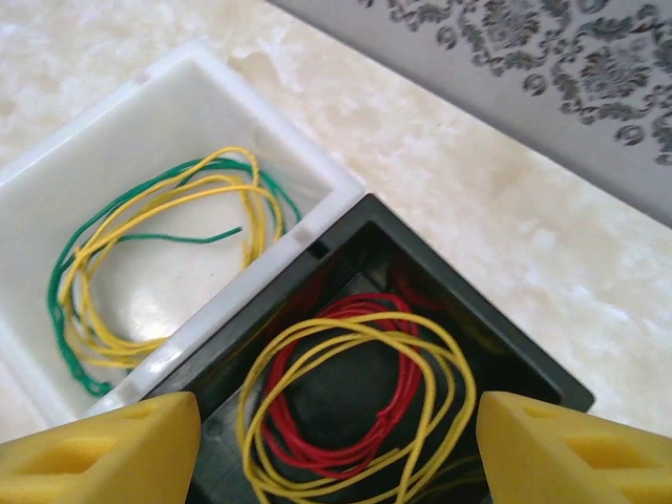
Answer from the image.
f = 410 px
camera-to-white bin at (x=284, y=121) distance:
20.1 centimetres
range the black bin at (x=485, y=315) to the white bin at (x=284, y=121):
12.9 centimetres
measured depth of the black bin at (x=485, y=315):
16.6 centimetres
